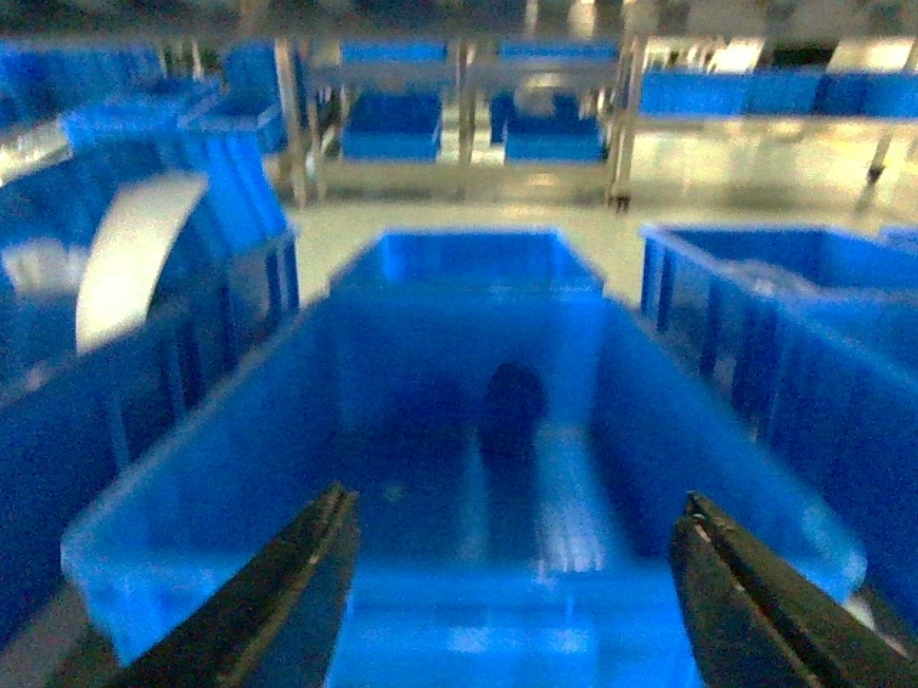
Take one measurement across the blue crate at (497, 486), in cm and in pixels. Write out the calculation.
True size ≈ 32.3 cm
Opposite edges: (115, 485), (804, 488)
Apparent size = sqrt((804 - 115)^2 + (488 - 485)^2) = 689 px
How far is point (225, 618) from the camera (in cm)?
7.0
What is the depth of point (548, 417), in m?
0.645
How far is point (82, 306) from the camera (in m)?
0.548
